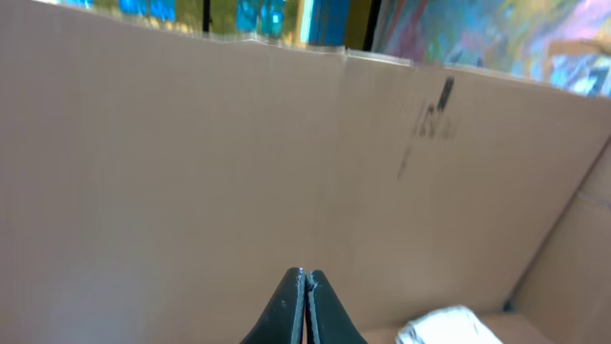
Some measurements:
> Estimate the distance between the camera and pixel (17, 154). [mm]
485 mm
> depth of the brown cardboard wall located at (286, 142)
[mm]
584 mm
> Is pixel (125, 260) or is pixel (18, 144) the farther one from the camera?
pixel (125, 260)
> hey which is further back, pixel (184, 50) or pixel (121, 280)
pixel (121, 280)
> what is distance of pixel (191, 196) to the camera
[mm]
589 mm
